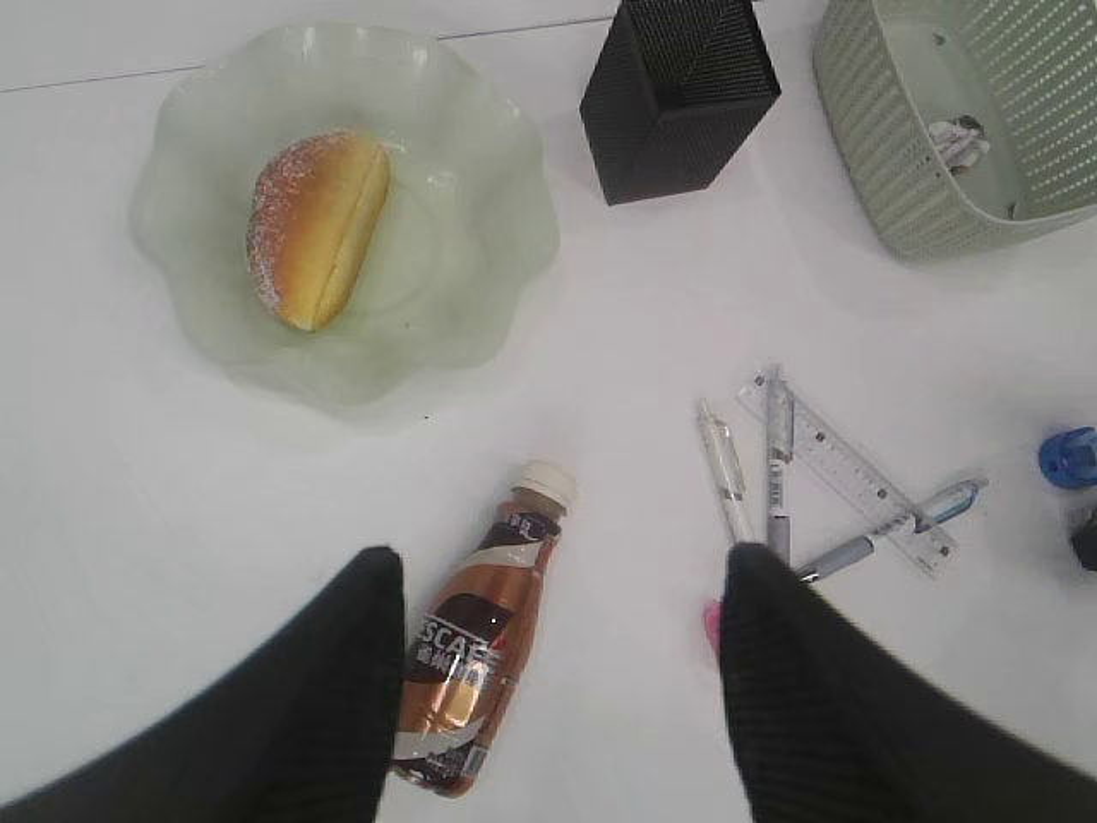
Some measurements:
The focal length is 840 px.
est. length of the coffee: 16.3 cm.
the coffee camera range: 40.6 cm.
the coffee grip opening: 5.3 cm.
